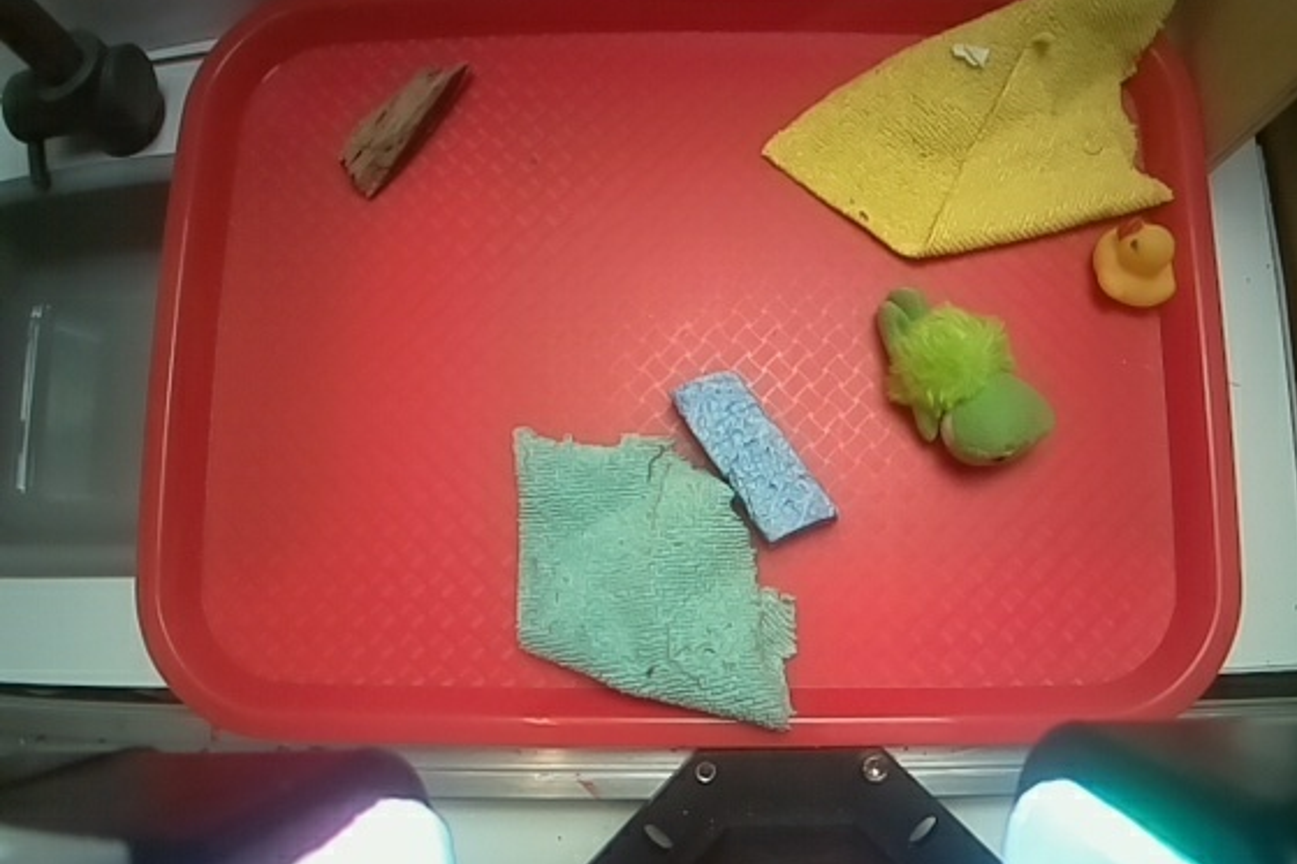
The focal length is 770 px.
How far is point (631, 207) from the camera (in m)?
0.322
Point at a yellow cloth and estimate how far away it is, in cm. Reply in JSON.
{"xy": [987, 121], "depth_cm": 31.5}
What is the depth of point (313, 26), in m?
0.321
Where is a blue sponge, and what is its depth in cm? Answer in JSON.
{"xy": [756, 455], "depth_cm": 29.8}
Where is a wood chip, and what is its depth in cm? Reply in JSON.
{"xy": [401, 130], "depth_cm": 31.8}
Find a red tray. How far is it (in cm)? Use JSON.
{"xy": [415, 339], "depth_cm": 31.8}
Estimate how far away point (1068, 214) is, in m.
0.313
